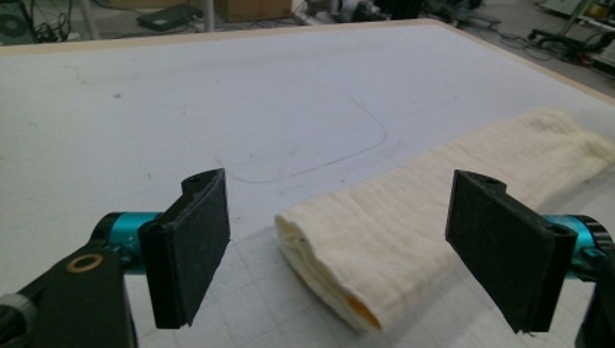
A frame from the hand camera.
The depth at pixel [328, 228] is 0.164 m.
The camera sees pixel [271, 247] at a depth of 0.170 m.
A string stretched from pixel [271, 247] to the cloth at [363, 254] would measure 0.049 m.
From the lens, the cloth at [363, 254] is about 0.155 m away.
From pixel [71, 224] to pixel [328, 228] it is 0.134 m.
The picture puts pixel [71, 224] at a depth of 0.163 m.
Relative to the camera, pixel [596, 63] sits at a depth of 2.628 m.
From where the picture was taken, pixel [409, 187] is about 0.202 m away.
